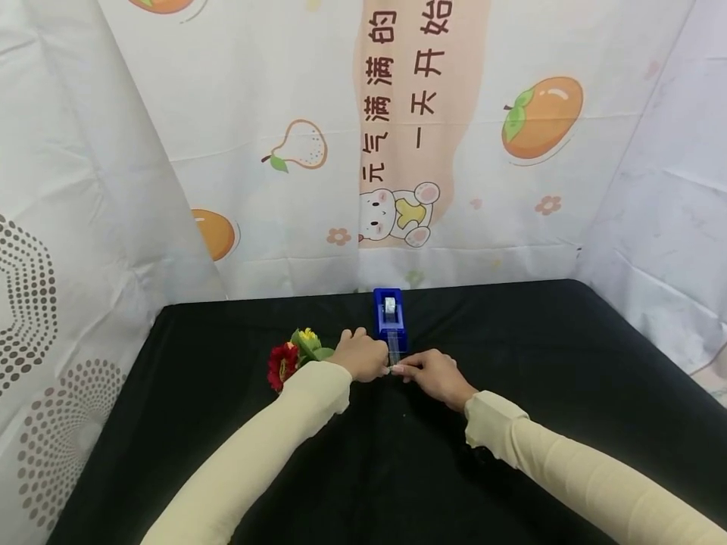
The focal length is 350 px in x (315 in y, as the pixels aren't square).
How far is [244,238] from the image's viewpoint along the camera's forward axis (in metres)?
0.743

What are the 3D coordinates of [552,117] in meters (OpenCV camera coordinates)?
(0.330, -0.304, 0.658)

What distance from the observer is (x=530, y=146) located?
68.7 cm

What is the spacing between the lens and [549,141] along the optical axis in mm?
685

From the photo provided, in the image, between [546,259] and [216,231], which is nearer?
[216,231]

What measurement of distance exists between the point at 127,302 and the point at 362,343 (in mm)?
463

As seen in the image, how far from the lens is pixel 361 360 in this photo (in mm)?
501

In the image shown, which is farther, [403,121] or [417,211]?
[417,211]

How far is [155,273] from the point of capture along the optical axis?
75.2 centimetres

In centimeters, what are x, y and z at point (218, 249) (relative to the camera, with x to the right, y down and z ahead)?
(-30.1, -5.2, 70.4)

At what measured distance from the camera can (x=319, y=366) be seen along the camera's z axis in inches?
18.31

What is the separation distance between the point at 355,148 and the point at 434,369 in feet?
1.416

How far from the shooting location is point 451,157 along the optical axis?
0.662 meters

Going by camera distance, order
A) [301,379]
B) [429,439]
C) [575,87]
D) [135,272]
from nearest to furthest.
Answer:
1. [301,379]
2. [429,439]
3. [575,87]
4. [135,272]

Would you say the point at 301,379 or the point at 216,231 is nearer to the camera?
the point at 301,379

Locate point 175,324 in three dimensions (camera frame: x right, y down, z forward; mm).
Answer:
(-424, 131, 755)

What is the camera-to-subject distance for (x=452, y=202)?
2.363 ft

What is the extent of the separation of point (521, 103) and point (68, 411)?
0.902 m

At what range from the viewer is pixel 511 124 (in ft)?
2.149

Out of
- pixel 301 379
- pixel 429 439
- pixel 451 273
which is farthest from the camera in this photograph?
pixel 451 273

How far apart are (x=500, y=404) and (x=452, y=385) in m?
0.069

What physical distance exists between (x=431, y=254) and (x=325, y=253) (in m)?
0.239

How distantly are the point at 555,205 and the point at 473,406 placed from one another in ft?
1.718
